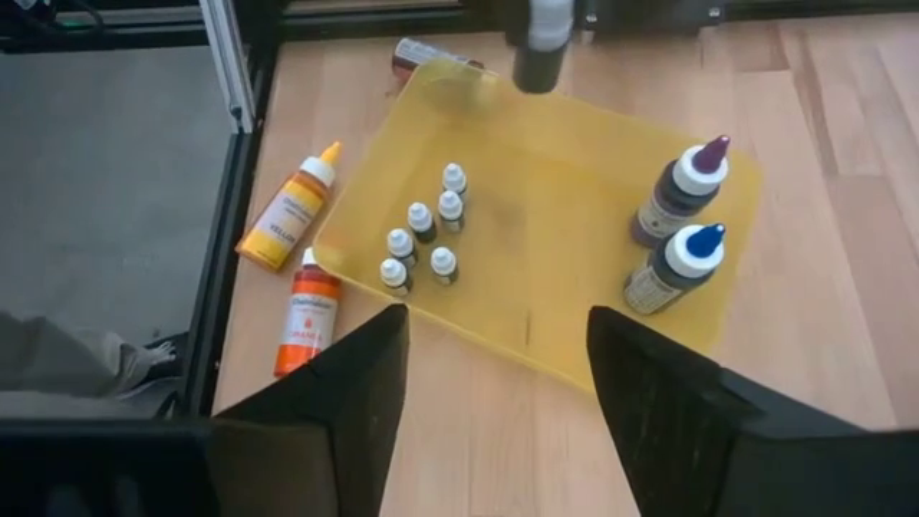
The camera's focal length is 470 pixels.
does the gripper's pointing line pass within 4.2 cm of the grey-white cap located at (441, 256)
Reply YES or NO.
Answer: NO
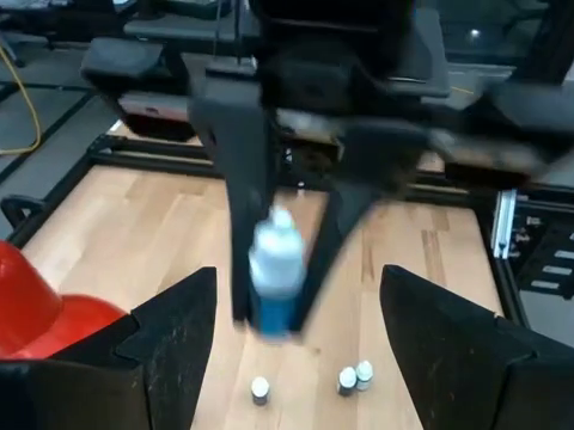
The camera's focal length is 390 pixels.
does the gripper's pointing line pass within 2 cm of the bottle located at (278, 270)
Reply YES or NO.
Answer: YES
